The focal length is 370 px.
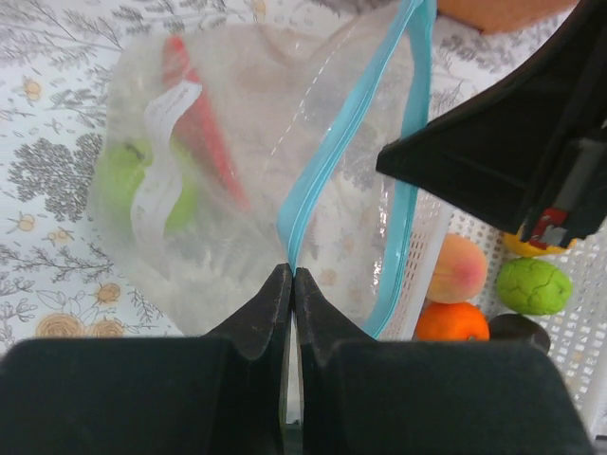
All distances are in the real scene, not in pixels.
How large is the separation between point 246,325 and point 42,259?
0.328 meters

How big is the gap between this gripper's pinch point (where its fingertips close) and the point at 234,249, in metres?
0.213

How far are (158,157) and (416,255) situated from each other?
0.791ft

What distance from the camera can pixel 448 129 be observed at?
0.175 meters

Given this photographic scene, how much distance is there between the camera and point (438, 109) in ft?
1.390

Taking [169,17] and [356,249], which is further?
[356,249]

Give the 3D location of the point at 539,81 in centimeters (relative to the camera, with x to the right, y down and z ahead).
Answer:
(9.4, -5.8, 14.3)

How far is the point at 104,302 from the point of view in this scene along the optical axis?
0.349 meters

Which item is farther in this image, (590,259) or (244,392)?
(590,259)

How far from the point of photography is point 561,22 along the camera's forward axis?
1.499 feet

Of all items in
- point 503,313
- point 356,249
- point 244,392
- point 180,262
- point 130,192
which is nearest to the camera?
point 244,392

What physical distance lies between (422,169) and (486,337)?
0.284 meters

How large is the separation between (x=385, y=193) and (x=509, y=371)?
1.297ft

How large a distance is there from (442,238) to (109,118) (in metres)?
0.316

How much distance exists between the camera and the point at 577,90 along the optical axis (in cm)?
13.3

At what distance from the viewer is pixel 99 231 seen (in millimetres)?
343

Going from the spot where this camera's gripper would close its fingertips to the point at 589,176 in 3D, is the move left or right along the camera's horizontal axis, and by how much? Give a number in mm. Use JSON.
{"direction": "right", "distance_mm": 110}

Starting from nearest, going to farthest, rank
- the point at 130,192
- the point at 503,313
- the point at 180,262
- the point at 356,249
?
the point at 130,192 < the point at 180,262 < the point at 356,249 < the point at 503,313

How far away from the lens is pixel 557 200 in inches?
5.76

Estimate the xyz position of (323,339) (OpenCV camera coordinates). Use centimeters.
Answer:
(0.6, 2.3, 7.8)

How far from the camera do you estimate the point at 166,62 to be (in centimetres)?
34.3

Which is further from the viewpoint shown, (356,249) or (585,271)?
(585,271)

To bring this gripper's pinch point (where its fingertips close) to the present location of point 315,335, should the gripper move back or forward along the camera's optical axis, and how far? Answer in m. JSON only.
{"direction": "back", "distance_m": 0.069}

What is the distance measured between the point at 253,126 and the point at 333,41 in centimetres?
12.4

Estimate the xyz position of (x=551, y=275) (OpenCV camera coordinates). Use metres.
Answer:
(0.282, 0.049, 0.406)

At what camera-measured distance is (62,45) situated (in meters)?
0.322

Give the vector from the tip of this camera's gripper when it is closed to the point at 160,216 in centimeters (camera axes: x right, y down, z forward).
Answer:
(-11.5, -3.0, 16.9)
